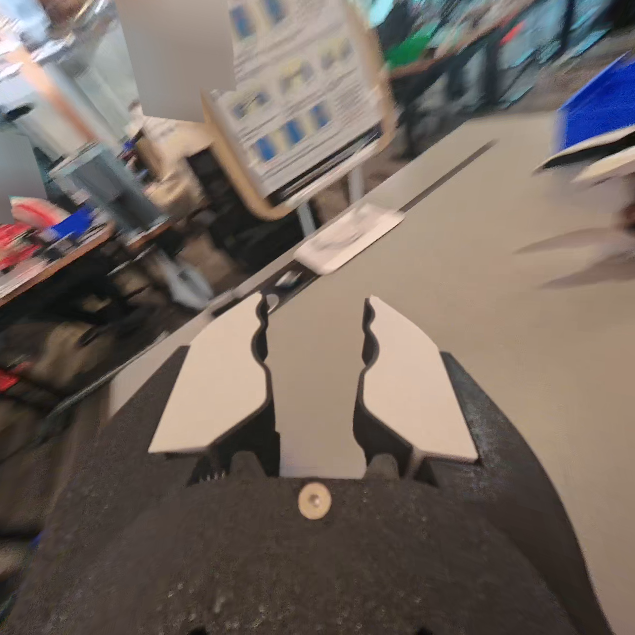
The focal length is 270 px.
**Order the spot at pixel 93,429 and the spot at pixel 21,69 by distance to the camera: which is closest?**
the spot at pixel 93,429

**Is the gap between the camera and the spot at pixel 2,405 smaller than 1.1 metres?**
no

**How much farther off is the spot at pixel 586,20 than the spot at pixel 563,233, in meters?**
2.49 metres

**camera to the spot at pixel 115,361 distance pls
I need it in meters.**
2.11 metres

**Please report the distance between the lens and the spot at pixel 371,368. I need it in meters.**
0.08 metres

